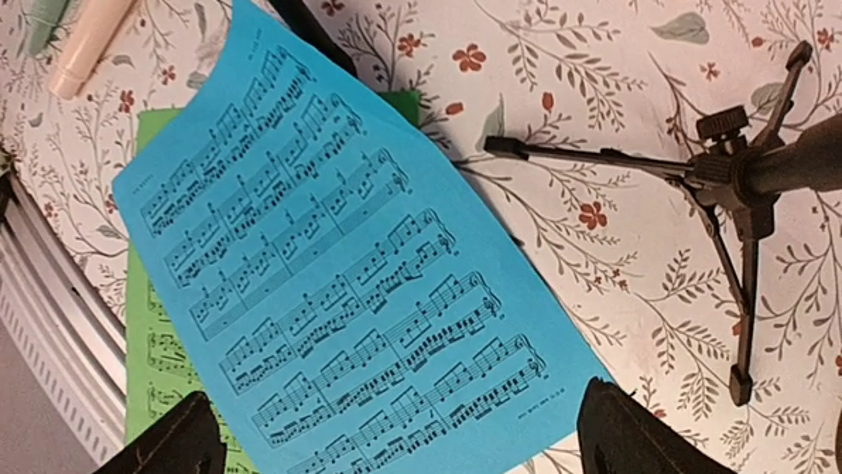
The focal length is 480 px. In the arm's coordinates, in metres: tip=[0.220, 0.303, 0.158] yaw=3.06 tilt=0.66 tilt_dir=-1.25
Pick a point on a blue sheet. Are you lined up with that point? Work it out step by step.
Blue sheet: at (372, 334)
Going straight down, the gripper lands at: (484, 320)
Error right in the picture ≈ -0.060 m
Error up in the picture ≈ -0.009 m
Picture right, in the arm's axes = (cos(yaw), sin(yaw)) = (cos(3.06), sin(3.06)) = (-0.997, 0.082)
Picture up, in the arm's axes = (-sin(yaw), cos(yaw)) = (-0.082, -0.997)
Move = error right × picture right + error up × picture up = -0.060 × (-0.997, 0.082) + (-0.009) × (-0.082, -0.997) = (0.061, 0.004) m
Goal = tip + move = (0.220, 0.303) + (0.061, 0.004) = (0.281, 0.307) m
Distance to move = √(0.061² + 0.004²) = 0.061 m
Lined up (within 0.02 m)? 0.061 ≥ 0.02, so no
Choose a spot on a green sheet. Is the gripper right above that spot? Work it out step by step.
Green sheet: at (161, 377)
Going straight down, the gripper lands at: (484, 320)
Error right in the picture ≈ -0.216 m
Error up in the picture ≈ -0.053 m
Picture right, in the arm's axes = (cos(yaw), sin(yaw)) = (cos(3.06), sin(3.06)) = (-0.997, 0.082)
Picture up, in the arm's axes = (-sin(yaw), cos(yaw)) = (-0.082, -0.997)
Move = error right × picture right + error up × picture up = -0.216 × (-0.997, 0.082) + (-0.053) × (-0.082, -0.997) = (0.220, 0.035) m
Goal = tip + move = (0.220, 0.303) + (0.220, 0.035) = (0.440, 0.338) m
Distance to move = √(0.220² + 0.035²) = 0.223 m
Lined up (within 0.02 m)? 0.223 ≥ 0.02, so no
